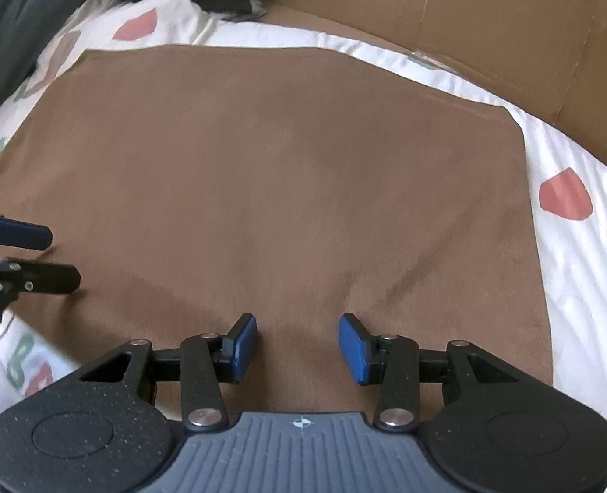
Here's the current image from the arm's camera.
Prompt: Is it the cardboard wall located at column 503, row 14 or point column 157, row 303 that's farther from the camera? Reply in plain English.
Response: Between point column 157, row 303 and the cardboard wall located at column 503, row 14, the one that lies farther from the camera is the cardboard wall located at column 503, row 14.

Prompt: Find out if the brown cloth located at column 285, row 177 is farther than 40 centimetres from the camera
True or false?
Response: false

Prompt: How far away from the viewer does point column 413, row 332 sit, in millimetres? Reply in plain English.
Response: The z-distance from the camera to point column 413, row 332 is 157 millimetres.

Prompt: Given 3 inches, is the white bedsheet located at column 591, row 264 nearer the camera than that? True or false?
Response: false

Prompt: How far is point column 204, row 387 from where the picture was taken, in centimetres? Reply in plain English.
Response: From the viewpoint of this photo, point column 204, row 387 is 6.7 centimetres away.

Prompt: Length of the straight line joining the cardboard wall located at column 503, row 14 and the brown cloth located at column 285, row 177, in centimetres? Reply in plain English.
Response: Taking depth into account, the cardboard wall located at column 503, row 14 and the brown cloth located at column 285, row 177 are 32.3 centimetres apart.

